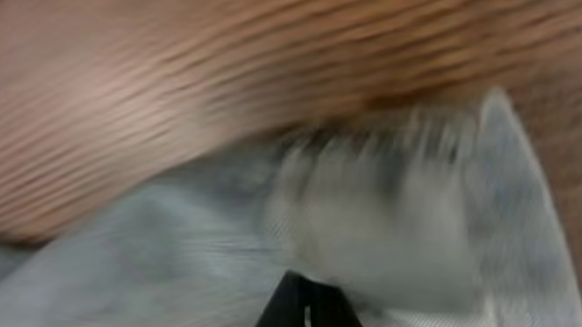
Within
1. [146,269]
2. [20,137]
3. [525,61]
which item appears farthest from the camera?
[20,137]

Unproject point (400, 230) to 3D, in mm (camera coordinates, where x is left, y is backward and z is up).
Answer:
(-24, -81, -15)

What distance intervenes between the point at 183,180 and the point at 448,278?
0.225 ft

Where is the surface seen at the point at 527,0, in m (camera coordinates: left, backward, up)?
(-0.048, -0.072, 0.033)

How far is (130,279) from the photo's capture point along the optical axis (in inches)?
4.19

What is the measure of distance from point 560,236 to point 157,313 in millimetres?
103

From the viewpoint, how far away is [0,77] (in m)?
0.121

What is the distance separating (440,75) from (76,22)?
99mm

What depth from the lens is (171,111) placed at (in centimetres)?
10.6

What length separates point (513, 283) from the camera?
3.16 inches

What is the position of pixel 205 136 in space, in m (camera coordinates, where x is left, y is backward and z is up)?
(0.023, -0.104, 0.007)

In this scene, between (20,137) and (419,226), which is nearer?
(419,226)

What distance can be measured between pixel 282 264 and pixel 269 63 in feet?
0.160

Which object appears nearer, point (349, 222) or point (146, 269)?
point (349, 222)

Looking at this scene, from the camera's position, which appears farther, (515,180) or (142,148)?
(142,148)

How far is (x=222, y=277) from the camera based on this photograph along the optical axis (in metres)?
0.099

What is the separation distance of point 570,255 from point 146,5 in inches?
4.69

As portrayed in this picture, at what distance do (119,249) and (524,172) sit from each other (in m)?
0.101

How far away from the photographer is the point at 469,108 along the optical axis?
3.07 inches

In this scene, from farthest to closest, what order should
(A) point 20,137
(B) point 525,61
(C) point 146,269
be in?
(A) point 20,137 > (C) point 146,269 > (B) point 525,61

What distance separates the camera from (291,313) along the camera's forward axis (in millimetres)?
69

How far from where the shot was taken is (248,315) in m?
0.102

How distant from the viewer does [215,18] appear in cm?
9.4
